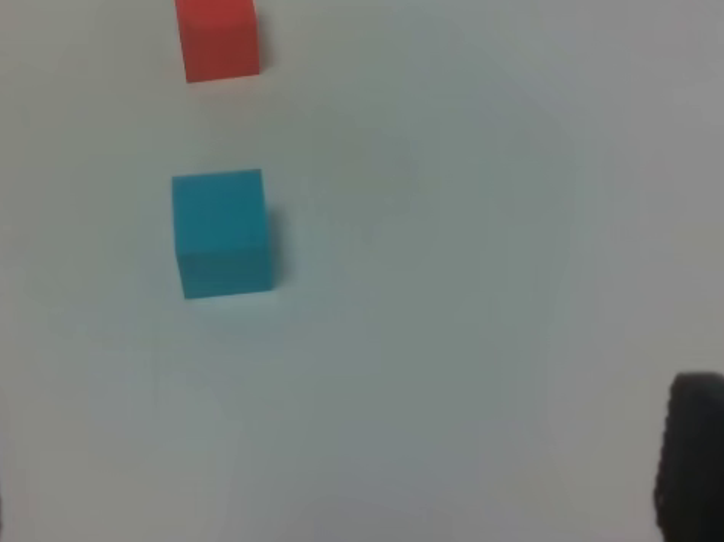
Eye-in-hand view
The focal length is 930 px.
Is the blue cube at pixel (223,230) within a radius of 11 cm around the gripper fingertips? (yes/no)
no
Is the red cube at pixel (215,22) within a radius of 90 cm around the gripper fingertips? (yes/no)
yes
